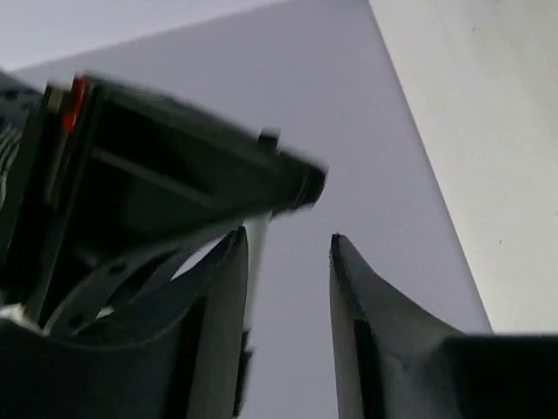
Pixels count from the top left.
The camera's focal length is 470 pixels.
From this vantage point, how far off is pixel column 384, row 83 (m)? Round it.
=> ~0.82 metres
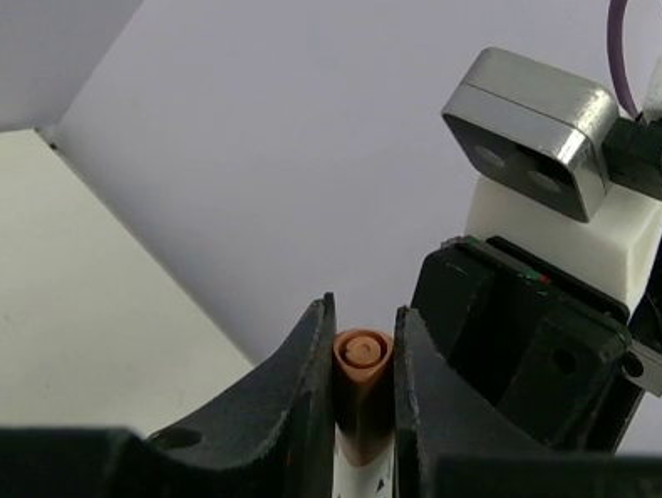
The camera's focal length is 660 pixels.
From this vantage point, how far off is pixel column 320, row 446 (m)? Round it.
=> ~0.10 metres
